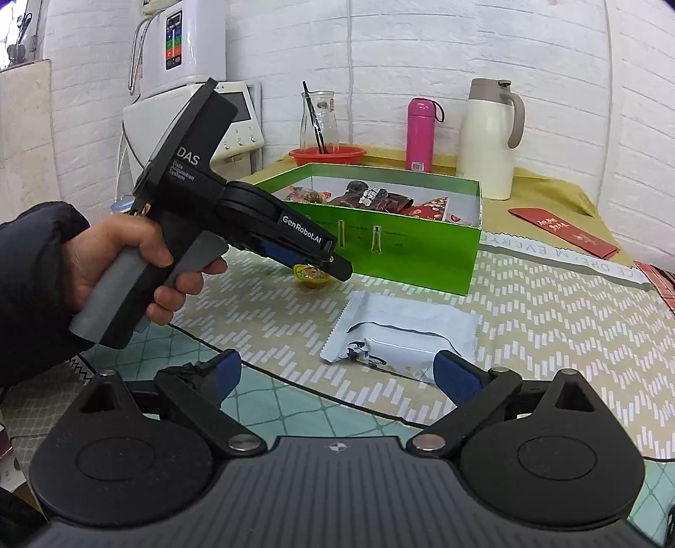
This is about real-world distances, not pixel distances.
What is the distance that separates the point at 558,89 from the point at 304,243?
2.396 feet

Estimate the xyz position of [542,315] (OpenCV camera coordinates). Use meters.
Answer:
(0.193, 0.038, 0.251)

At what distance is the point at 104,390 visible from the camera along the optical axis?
2.47 inches

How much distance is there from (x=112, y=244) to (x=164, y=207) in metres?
0.043

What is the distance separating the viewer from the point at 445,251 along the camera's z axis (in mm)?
270

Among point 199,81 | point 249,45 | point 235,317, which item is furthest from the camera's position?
point 249,45

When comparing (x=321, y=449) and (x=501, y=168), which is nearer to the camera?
(x=321, y=449)

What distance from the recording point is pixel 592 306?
0.833 feet

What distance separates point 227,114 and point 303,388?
7.41 inches

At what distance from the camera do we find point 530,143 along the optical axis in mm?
596

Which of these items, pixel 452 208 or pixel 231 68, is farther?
pixel 231 68

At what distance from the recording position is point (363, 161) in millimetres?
791

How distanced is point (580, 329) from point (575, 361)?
0.170 feet

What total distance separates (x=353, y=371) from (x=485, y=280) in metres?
0.184

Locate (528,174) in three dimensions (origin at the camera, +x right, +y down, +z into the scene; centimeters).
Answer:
(44.7, -23.4, 61.7)

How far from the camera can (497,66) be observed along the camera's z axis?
543mm

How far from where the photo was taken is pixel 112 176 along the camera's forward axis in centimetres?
89.5

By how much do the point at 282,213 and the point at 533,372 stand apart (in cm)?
21.1

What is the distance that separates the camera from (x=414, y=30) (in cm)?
57.9

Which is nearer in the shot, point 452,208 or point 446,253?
point 446,253

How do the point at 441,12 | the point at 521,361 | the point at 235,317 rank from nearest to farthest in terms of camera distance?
1. the point at 521,361
2. the point at 235,317
3. the point at 441,12

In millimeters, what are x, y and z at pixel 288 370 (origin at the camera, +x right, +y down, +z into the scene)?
(-34, 67, 210)

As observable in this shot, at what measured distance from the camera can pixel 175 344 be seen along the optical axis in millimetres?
230
